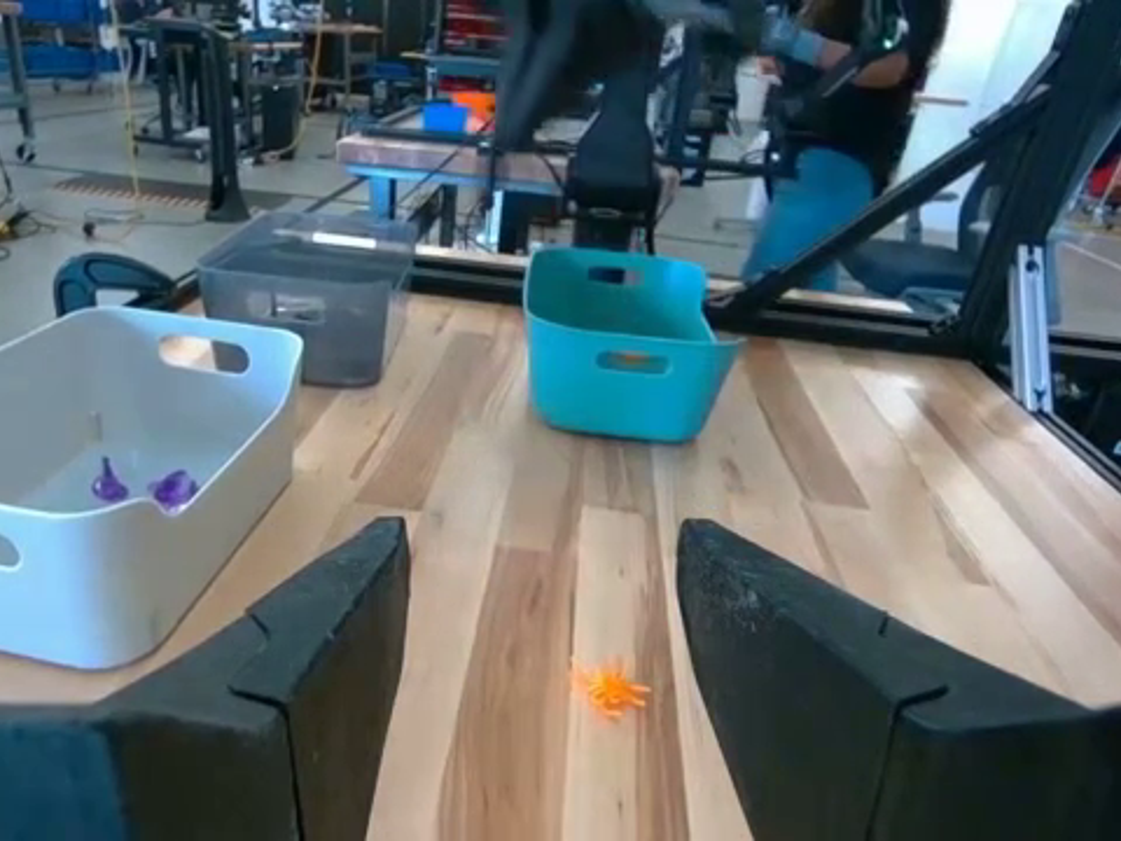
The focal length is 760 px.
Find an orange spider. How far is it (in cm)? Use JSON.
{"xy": [613, 692], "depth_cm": 31.9}
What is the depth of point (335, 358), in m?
0.546
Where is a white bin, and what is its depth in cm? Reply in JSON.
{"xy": [17, 568], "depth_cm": 27.9}
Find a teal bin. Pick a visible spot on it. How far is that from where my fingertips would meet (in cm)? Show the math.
Where the fingertips would meet: pixel (551, 559), depth ≈ 11.0 cm
Teal bin: pixel (629, 358), depth ≈ 50.1 cm
Ahead = object depth - fingertip depth = 50.1 - 11.0 = 39.1 cm
Right of the fingertips ≈ 8.8 cm
Down from the fingertips ≈ -6.4 cm
Distance = sqrt(ahead^2 + right^2 + down^2) = sqrt(39.1^2 + 8.8^2 + (-6.4)^2) = 40.6 cm
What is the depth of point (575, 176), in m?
0.669
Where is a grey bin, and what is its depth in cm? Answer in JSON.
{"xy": [276, 281], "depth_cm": 51.6}
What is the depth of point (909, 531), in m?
0.445
